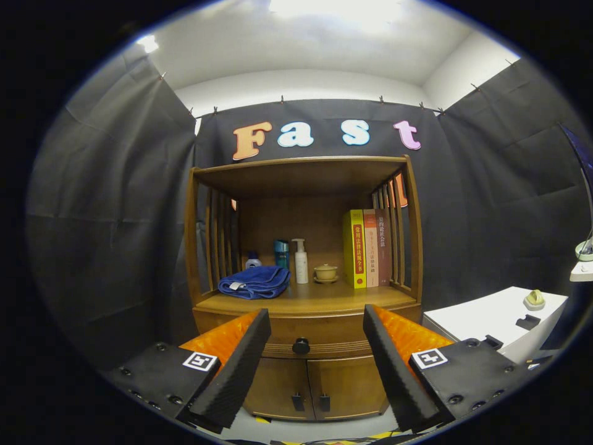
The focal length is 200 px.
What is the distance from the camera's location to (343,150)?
4.241 feet

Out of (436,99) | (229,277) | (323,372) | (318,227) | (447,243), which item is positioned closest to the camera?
(323,372)

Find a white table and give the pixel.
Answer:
(495, 321)

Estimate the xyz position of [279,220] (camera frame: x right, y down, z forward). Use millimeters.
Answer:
(-67, -10, 795)

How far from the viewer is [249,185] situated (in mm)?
625

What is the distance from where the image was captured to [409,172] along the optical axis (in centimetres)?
42.9

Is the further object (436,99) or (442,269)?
(436,99)

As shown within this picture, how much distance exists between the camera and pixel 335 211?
77.3 cm

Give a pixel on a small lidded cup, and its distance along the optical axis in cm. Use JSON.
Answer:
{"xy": [325, 272], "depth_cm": 65.3}

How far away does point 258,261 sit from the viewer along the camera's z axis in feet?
2.467

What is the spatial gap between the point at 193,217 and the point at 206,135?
1402 millimetres

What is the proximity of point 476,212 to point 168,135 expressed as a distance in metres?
2.173

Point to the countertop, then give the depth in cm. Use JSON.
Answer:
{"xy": [312, 298], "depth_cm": 49.1}

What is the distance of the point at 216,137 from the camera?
1.477 m

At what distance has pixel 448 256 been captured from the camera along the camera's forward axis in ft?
3.189

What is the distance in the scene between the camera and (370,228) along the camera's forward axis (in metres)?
0.582

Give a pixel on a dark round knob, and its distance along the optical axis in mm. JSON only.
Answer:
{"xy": [301, 346], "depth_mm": 323}

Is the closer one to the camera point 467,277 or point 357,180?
point 357,180

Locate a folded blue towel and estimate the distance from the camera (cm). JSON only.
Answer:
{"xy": [255, 282], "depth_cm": 52.2}

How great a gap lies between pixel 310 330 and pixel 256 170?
0.454 meters

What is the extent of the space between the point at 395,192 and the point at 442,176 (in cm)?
92.4

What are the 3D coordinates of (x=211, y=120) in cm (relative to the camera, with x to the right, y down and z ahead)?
(-79.9, -106.0, 151.2)
